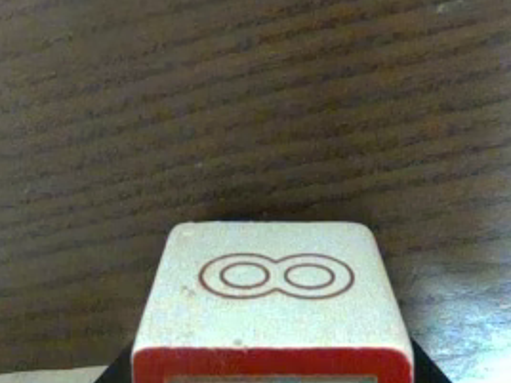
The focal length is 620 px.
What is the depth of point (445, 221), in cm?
9.6
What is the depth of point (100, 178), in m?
0.101
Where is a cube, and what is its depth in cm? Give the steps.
Position in the image: (275, 345)
Edge pixels: (132, 359), (412, 359)
Size in the image = 412 - 132 = 280 px
True size ≈ 3.0 cm
Depth = focal length * true size / size in the image = 620 * 3.0 / 280 = 6.6 cm
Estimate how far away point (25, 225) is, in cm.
10.5
